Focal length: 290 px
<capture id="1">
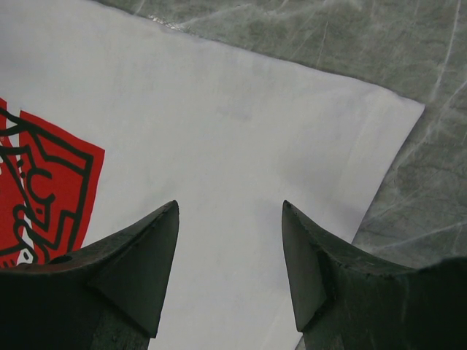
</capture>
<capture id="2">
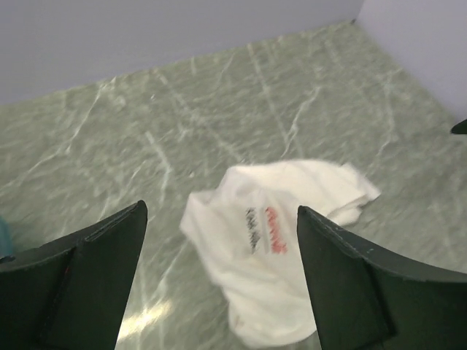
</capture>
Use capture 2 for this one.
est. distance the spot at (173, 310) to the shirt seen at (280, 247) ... 17 cm
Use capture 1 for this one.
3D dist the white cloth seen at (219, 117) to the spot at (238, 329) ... 18 cm
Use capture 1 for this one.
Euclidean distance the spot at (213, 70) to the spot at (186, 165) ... 8 cm
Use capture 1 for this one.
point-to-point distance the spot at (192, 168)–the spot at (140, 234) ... 14 cm
